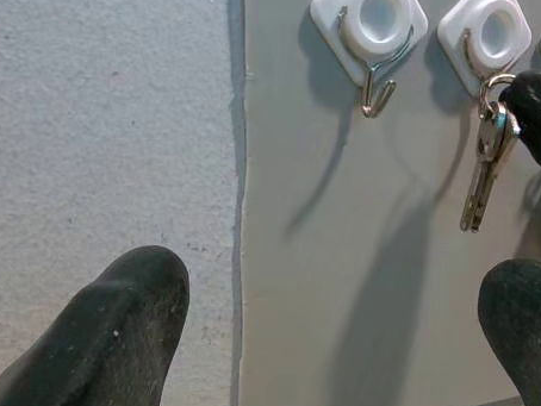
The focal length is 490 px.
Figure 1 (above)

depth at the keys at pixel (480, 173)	22 cm
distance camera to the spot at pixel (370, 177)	22 cm
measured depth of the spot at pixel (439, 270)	24 cm
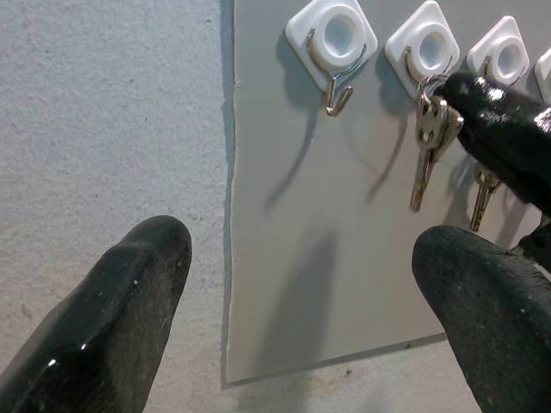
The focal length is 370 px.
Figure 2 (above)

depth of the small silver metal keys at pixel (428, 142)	19 cm
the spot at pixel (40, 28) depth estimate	15 cm
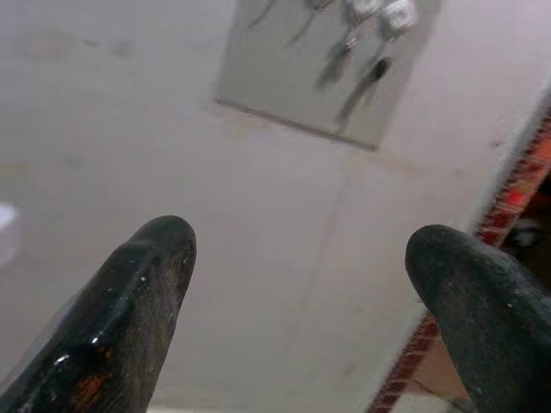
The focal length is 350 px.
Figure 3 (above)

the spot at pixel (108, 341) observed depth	6 cm
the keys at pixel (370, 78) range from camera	55 cm
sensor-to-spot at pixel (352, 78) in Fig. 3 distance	54 cm
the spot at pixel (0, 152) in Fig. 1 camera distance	18 cm
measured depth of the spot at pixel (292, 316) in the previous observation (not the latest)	23 cm
